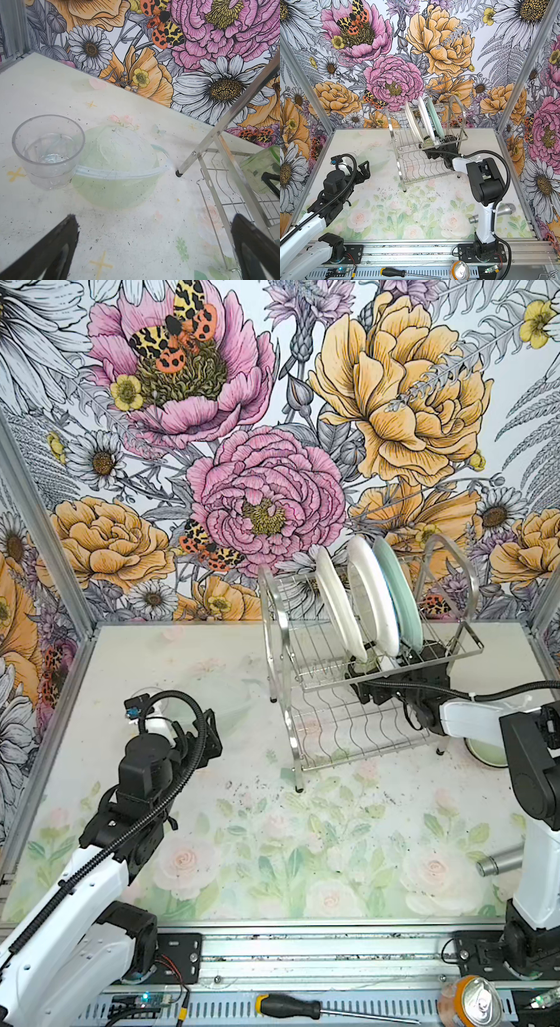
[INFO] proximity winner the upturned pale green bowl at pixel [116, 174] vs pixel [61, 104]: The upturned pale green bowl at pixel [116, 174]
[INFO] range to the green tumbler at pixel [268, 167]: 32 centimeters
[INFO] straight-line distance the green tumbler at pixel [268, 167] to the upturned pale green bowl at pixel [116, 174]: 33 centimeters
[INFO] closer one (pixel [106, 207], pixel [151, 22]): Pixel [106, 207]
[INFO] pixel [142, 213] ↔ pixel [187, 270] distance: 11 centimeters
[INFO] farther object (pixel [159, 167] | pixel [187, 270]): Pixel [159, 167]
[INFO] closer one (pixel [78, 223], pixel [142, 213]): Pixel [78, 223]
